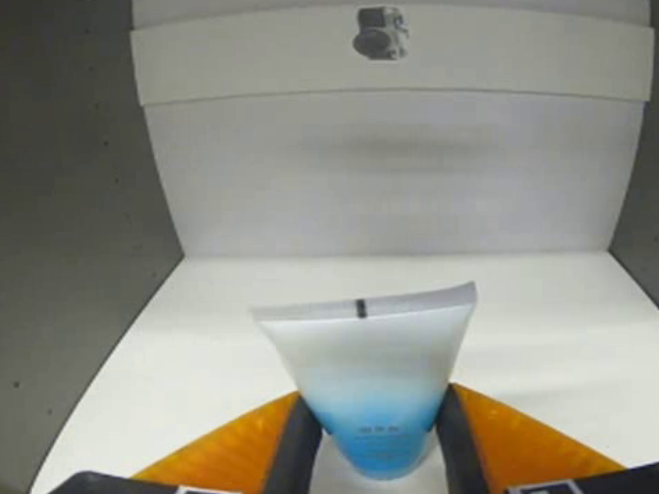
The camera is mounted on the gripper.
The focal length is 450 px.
What's the camera's distance to the white cross strip located at (532,54)? Use a full sentence. Answer: The estimated depth of the white cross strip located at (532,54) from the camera is 0.257 m.
I want to know how far the cabinet floor located at (573,348) is from the camera. Use a full sentence. Answer: The scene depth at the cabinet floor located at (573,348) is 0.232 m.
Estimate, in the real 3D scene, the distance from the cabinet floor located at (573,348) to the white cross strip located at (532,54). Reply in plain English. Answer: Straight-line distance, the cabinet floor located at (573,348) to the white cross strip located at (532,54): 0.219 m.
How far away from the viewer does the surface at (500,4) sit? Use a full sentence. Answer: The range from the camera to the surface at (500,4) is 0.244 m.
i need the depth for the surface at (440,2)
Use a full sentence. Answer: The distance from the camera to the surface at (440,2) is 0.250 m.
Camera-to-surface at (29,207) range? Tell me briefly. Answer: The scene depth at the surface at (29,207) is 0.204 m.
I need to know which of the surface at (7,411) and the surface at (101,441) is farther from the camera. Use a full sentence. Answer: Given the surface at (7,411) and the surface at (101,441), the farther one from the lens is the surface at (101,441).
the surface at (519,224) further than 0.5 m from cam
Return a boolean. Answer: False
